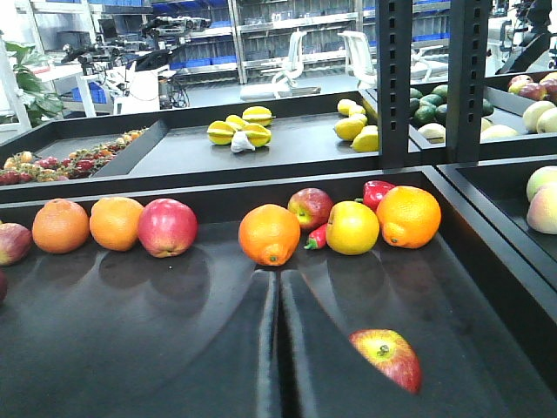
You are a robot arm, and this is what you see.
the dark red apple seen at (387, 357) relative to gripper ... right by 4 inches, down by 8 inches, forward by 8 inches
